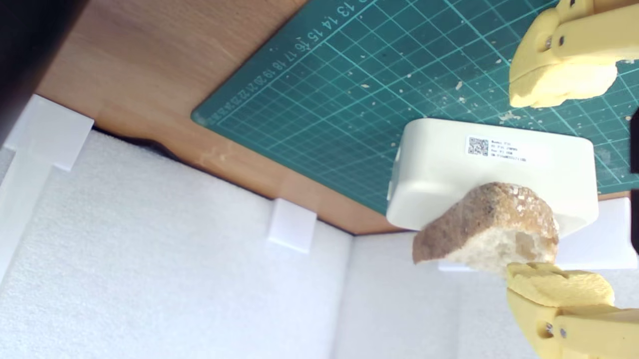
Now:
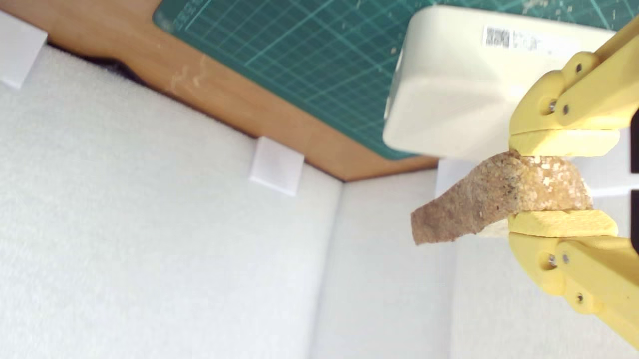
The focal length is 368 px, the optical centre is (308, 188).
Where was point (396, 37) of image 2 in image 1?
[394, 136]
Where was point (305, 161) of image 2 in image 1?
[318, 218]
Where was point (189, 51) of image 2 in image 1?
[218, 138]
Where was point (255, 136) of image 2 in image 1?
[272, 198]
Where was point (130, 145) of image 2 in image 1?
[163, 214]
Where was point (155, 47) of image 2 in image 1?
[189, 134]
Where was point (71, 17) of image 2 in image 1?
[116, 111]
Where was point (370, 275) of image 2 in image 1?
[383, 329]
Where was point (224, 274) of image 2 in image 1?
[245, 331]
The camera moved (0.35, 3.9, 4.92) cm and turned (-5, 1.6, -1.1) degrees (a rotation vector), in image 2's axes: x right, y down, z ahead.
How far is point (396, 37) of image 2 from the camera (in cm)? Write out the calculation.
In image 1: (394, 136)
Lens distortion: small
With the camera's turn undone = (394, 136) rotated by (5, -1.6, 1.1) degrees = (386, 105)
Disparity in y = 105 − 37 = 68 px
Pixels from centre = 105 − 188 = -83 px
Depth = (focal length × move down − pixels from centre × move ahead) ÷ disparity = (368 × 3.9 − (-83) × 4.92) ÷ 68 = (1435.2 − (-408.36)) ÷ 68 = 1843.56 ÷ 68 = 27.1 cm
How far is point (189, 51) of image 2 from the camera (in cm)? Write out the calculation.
In image 1: (218, 138)
Lens distortion: small
With the camera's turn undone = (218, 138) rotated by (5, -1.6, 1.1) degrees = (207, 102)
Disparity in y = 102 − 51 = 51 px
Pixels from centre = 102 − 188 = -86 px
Depth = (focal length × move down − pixels from centre × move ahead) ÷ disparity = (368 × 3.9 − (-86) × 4.92) ÷ 51 = (1435.2 − (-423.12)) ÷ 51 = 1858.32 ÷ 51 = 36.4 cm
